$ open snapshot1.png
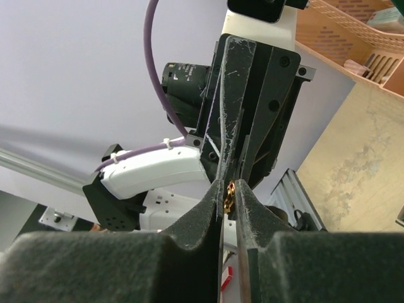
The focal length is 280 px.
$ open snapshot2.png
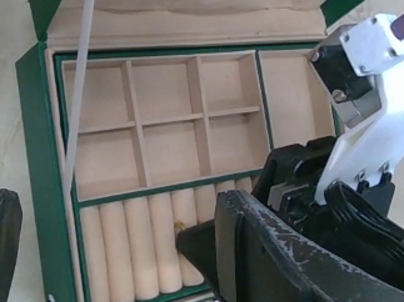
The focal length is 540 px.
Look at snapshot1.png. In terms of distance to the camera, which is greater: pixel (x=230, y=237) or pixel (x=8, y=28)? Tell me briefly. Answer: That would be pixel (x=8, y=28).
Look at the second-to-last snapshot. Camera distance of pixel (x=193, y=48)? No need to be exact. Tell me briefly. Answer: It's roughly 26 inches from the lens.
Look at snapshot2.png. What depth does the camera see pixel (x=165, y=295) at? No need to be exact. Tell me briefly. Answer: About 13 inches from the camera.
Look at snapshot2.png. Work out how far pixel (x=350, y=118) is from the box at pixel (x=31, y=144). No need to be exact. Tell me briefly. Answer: It comes to 8 inches.
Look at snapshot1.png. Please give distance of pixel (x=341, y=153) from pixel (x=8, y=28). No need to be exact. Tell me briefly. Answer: Approximately 31 inches.
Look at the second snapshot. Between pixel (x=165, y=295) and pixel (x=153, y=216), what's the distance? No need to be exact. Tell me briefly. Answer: It comes to 2 inches.
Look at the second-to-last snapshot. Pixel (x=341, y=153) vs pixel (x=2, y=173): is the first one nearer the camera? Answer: yes
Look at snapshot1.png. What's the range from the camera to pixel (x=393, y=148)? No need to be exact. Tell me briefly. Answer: Depth: 17 inches.
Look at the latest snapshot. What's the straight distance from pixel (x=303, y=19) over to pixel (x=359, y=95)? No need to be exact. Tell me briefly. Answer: They're about 8 inches apart.
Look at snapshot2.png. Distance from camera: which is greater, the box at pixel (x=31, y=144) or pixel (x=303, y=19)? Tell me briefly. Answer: Farther: pixel (x=303, y=19)
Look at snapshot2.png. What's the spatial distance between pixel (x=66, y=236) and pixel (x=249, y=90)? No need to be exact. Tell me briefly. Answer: That's roughly 7 inches.
